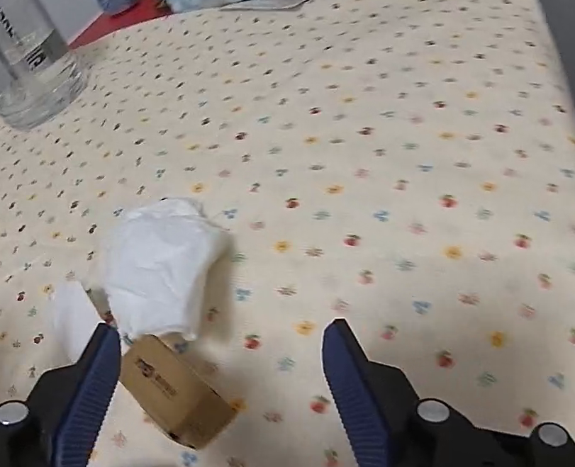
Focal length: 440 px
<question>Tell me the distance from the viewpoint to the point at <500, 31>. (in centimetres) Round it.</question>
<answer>About 31 cm</answer>
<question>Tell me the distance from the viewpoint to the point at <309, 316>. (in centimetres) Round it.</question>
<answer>About 20 cm</answer>
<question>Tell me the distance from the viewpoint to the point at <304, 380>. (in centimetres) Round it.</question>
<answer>About 18 cm</answer>
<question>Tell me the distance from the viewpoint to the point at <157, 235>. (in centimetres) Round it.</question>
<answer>About 22 cm</answer>
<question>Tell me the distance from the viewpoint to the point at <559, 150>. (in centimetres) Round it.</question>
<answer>About 22 cm</answer>
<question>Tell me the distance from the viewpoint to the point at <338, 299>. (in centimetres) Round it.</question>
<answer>About 21 cm</answer>
